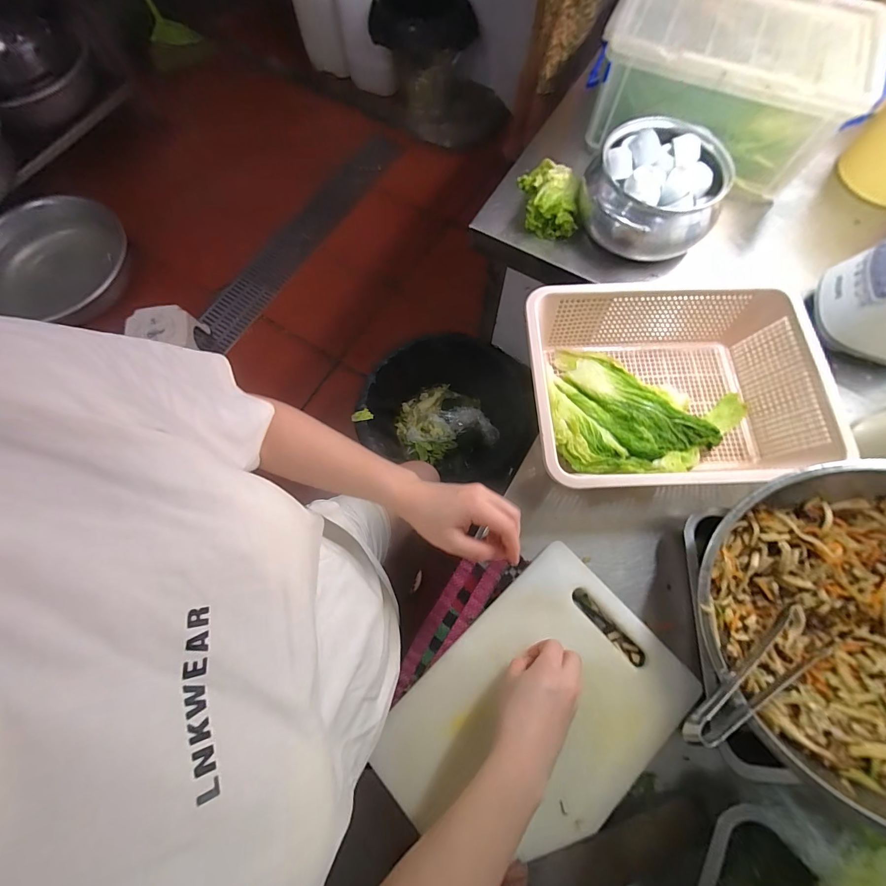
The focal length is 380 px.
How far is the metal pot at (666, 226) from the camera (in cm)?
59.3
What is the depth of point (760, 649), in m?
0.34
